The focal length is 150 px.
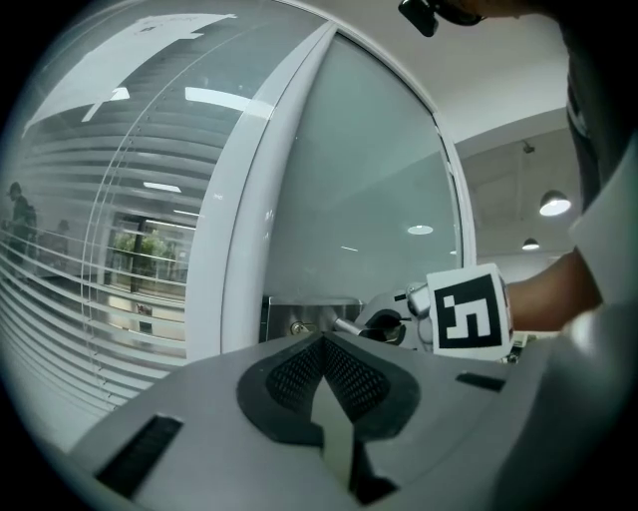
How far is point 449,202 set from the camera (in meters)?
0.688

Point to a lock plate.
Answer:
(298,318)
